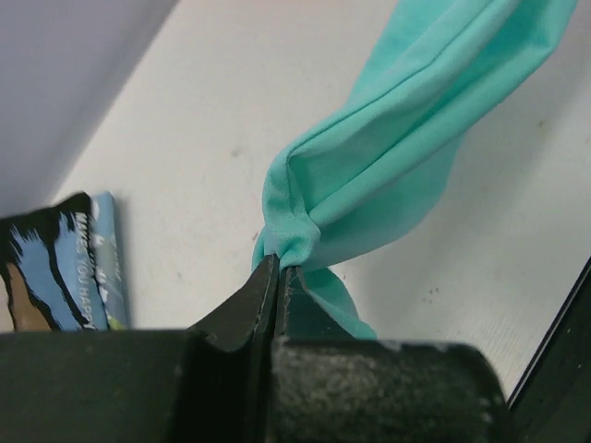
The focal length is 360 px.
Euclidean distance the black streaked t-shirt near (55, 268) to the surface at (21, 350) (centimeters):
54.3
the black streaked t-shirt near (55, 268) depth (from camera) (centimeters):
48.5
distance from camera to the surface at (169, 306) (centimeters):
50.8
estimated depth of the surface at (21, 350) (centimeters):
3.2
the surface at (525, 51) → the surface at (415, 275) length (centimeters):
30.4
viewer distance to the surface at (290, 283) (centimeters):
11.3
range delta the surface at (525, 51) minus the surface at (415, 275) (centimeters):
-26.7
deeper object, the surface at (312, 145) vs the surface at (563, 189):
surface at (563, 189)
